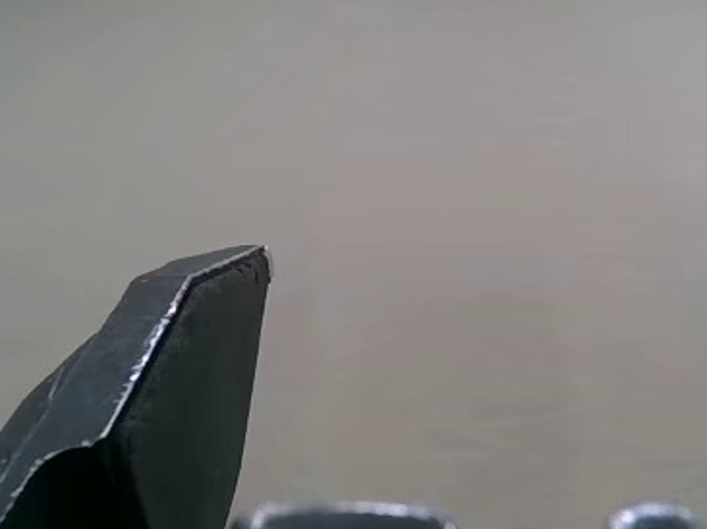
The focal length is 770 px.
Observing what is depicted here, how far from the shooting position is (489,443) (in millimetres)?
107

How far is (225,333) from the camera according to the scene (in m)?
0.084

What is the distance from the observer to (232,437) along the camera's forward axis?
0.085 m

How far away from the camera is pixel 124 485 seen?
0.205ft

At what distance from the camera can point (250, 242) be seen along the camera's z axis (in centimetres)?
13.4

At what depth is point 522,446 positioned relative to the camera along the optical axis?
108 millimetres

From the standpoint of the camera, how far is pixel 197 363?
76mm

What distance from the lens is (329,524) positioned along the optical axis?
5.5 cm

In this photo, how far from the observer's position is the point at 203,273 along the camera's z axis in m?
0.083
